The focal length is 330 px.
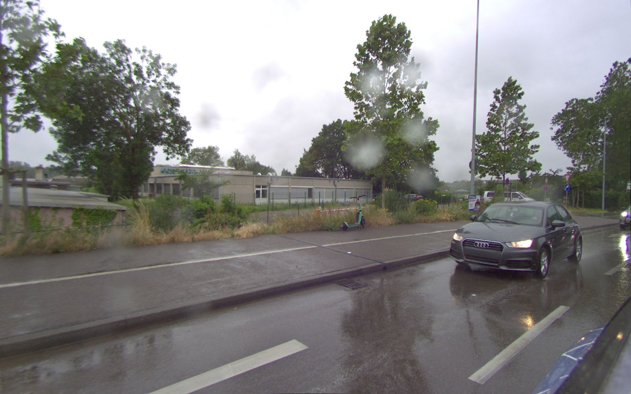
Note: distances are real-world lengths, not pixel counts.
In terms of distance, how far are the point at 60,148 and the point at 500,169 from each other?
106 feet

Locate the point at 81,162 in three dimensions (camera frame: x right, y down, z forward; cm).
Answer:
(-1838, -237, 2615)

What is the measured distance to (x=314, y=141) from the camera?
69512mm

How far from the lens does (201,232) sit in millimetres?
8470

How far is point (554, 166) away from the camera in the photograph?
73.8 metres

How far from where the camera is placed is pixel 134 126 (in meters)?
29.2

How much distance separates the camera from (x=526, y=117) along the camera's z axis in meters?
20.9

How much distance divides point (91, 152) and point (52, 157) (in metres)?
5.31

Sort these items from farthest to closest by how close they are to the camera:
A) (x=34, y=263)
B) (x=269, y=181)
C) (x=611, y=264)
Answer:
(x=269, y=181), (x=611, y=264), (x=34, y=263)

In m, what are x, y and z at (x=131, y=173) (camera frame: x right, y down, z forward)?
(-16.46, -1.74, 29.83)

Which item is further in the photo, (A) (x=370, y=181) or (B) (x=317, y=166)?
(B) (x=317, y=166)

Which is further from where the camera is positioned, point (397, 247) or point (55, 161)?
point (55, 161)

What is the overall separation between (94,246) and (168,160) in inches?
1075

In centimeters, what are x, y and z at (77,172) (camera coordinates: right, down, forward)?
(-2045, -173, 2856)

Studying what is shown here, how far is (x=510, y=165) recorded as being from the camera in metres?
21.1

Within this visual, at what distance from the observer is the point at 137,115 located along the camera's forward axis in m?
29.6

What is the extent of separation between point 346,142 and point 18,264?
1103cm

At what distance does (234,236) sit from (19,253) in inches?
170

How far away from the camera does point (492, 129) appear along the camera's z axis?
72.5 feet

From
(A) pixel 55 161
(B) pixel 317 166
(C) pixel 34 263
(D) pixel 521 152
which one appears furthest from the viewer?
(B) pixel 317 166

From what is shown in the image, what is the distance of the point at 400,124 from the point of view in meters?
15.6

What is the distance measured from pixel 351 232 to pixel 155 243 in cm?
571

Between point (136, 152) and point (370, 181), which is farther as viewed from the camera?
point (370, 181)
